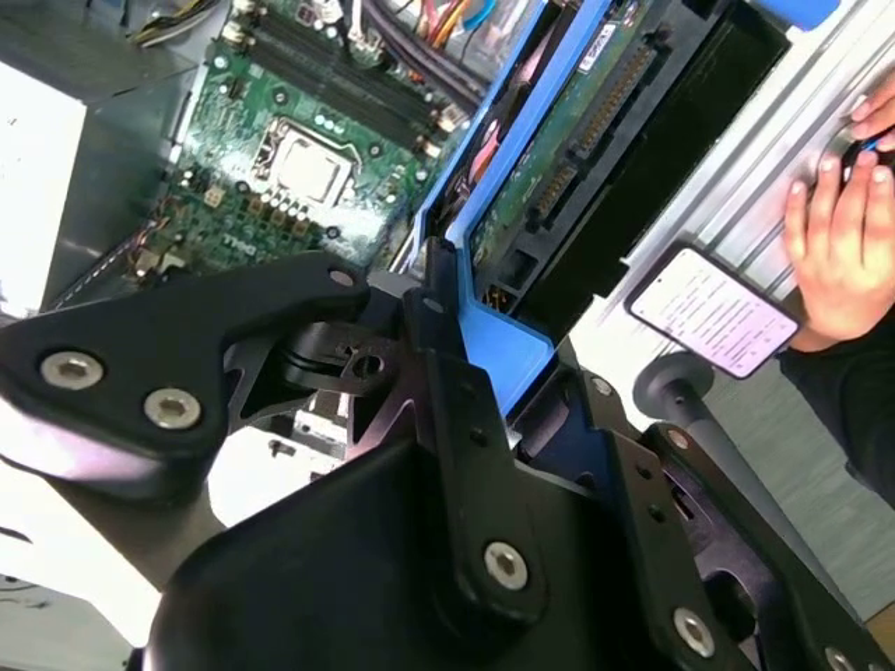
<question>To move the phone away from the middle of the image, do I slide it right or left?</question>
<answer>right</answer>
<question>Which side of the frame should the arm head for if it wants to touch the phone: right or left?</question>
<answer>right</answer>
